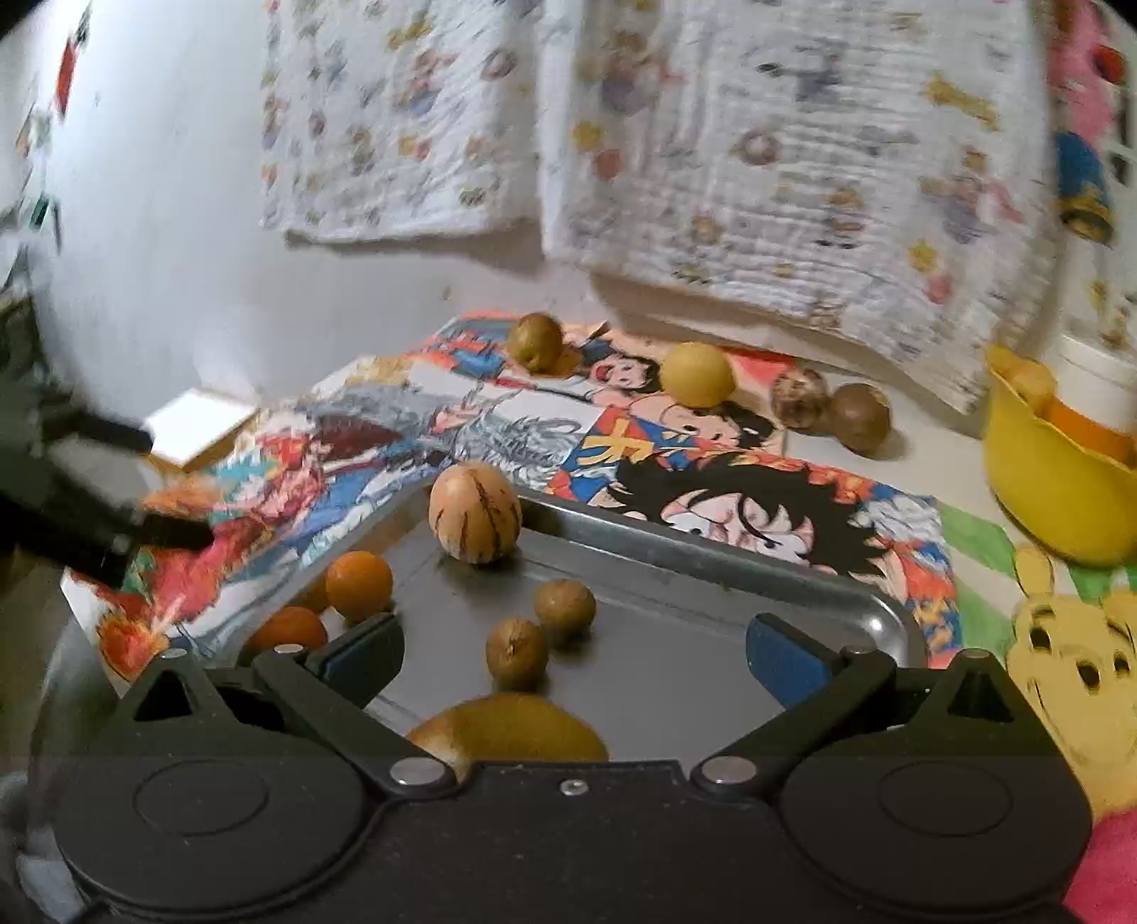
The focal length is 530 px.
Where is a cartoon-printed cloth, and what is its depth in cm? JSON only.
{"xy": [718, 491], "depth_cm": 33.7}
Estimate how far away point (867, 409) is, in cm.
36.5
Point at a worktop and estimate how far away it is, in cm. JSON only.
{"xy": [917, 455], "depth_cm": 38.4}
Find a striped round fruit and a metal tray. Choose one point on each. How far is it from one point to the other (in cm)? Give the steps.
Striped round fruit: at (475, 514), depth: about 26.2 cm
Metal tray: at (711, 562), depth: about 27.3 cm
Gap in the image plane: about 12.5 cm
Depth gap = 27.3 - 26.2 = 1.1 cm
Straight-line distance = sqrt(gap in the image plane^2 + depth gap^2) = sqrt(12.5^2 + 1.1^2) = 12.5 cm
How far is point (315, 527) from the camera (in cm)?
30.4
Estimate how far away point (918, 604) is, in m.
0.24
